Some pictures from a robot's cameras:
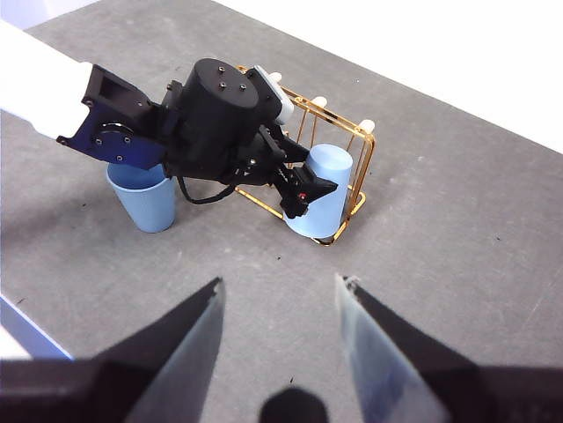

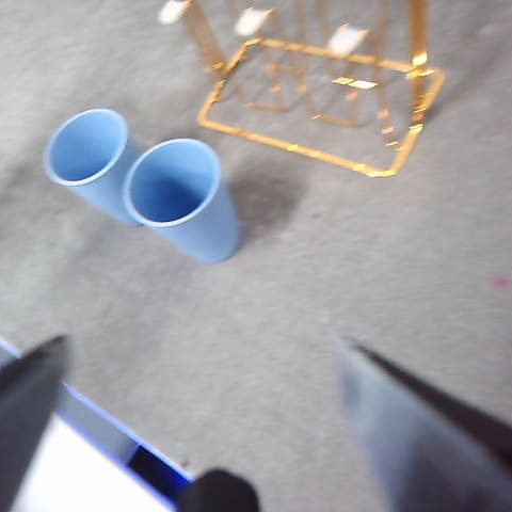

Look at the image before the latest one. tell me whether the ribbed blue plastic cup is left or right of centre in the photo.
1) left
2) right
1)
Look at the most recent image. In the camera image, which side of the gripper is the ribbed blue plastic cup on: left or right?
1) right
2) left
2)
